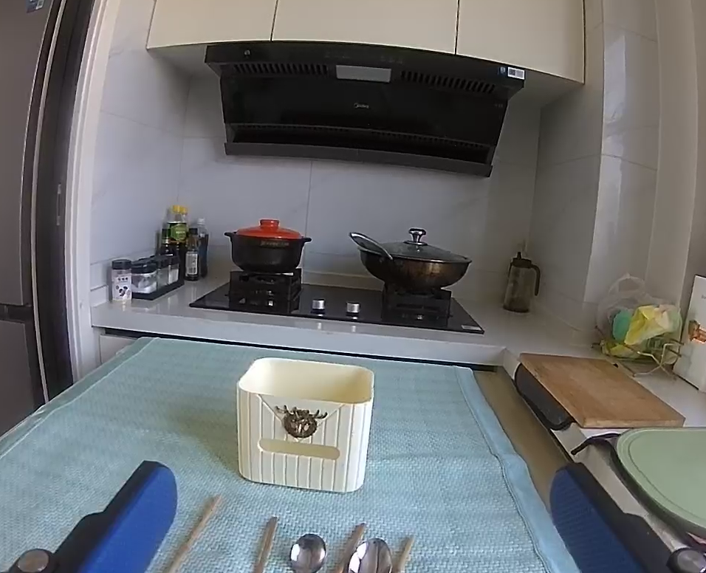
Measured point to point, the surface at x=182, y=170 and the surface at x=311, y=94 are 2 ft apart.
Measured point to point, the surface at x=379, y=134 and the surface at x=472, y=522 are 4 ft apart.
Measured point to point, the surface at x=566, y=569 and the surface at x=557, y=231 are 4 ft apart.
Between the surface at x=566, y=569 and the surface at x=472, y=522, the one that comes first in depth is the surface at x=566, y=569.
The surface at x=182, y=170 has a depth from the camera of 5 ft.
